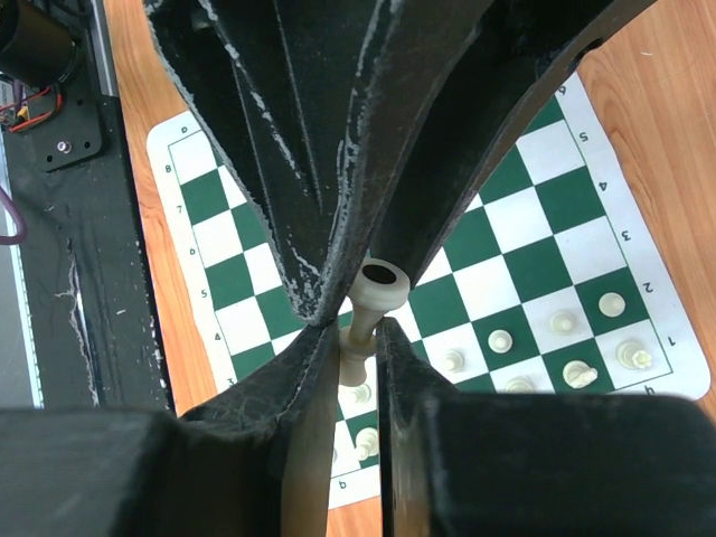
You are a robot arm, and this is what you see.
[request] Depth reading at the spot at <613, 300>?
[reply] 31.1 cm
[request] Please tell me the depth of the spot at <203, 58> as seen from the camera.
[reply] 10.5 cm
[request] If I'm looking through this camera, how far away is the spot at <526, 374>?
[reply] 32.6 cm
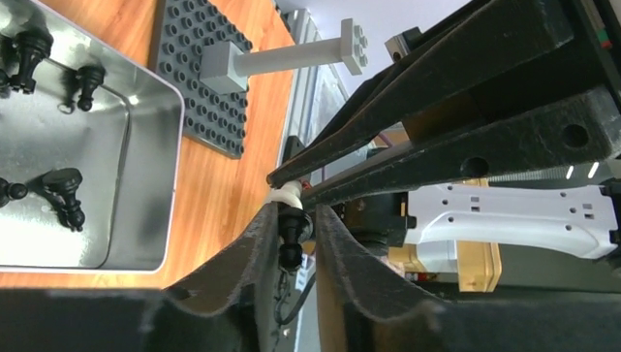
[request] Depth reading at the spot at <116, 31>?
[reply] 27.9 cm
[request] Please tell me the depth of the spot at <199, 35> as seen from the camera.
[reply] 34.5 cm
[request] If I'm looking through this camera, how far away is the spot at <357, 16>?
[reply] 62.9 cm
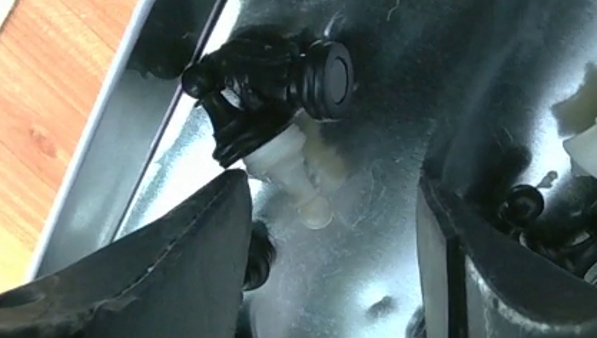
[request] Depth reading at the spot at <215, 60>?
[reply] 13.7 cm
[request] Please tell me the depth of the spot at <488, 25> as seen from the camera.
[reply] 13.0 cm
[request] If I'm looking through this camera, how far away is the spot at <2, 275>?
[reply] 19.7 cm
